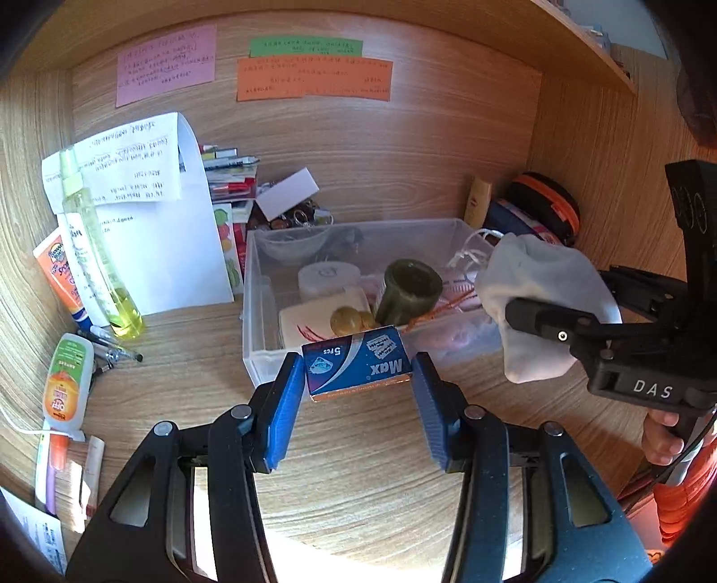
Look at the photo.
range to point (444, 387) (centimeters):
9
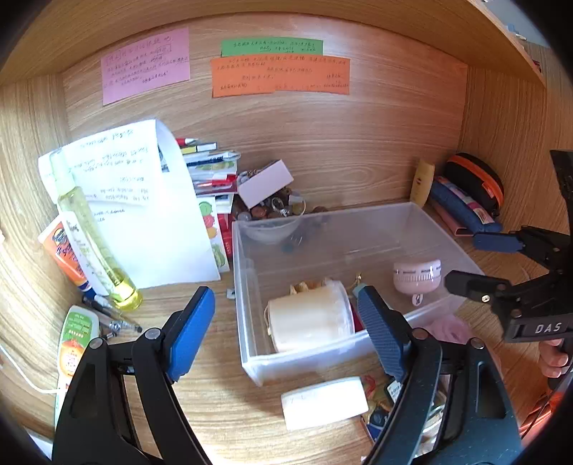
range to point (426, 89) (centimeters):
30
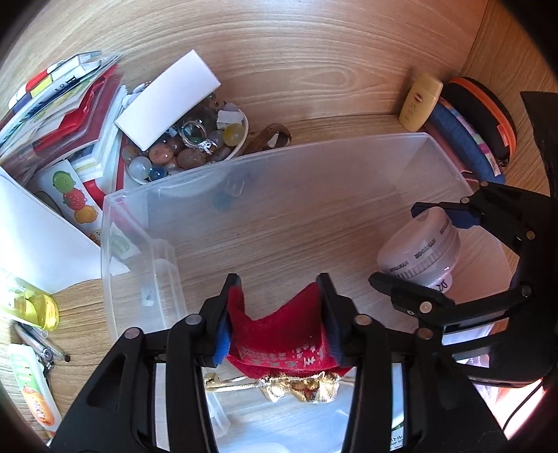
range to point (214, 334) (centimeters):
7
